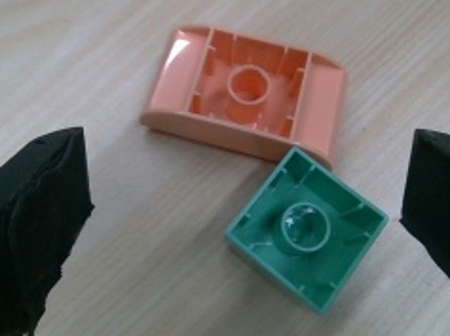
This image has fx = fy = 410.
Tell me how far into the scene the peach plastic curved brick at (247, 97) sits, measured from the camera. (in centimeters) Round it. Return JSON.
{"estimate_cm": 13}
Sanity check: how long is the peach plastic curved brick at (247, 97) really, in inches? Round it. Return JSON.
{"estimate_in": 2}
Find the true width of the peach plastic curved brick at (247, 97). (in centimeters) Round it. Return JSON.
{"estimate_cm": 3}
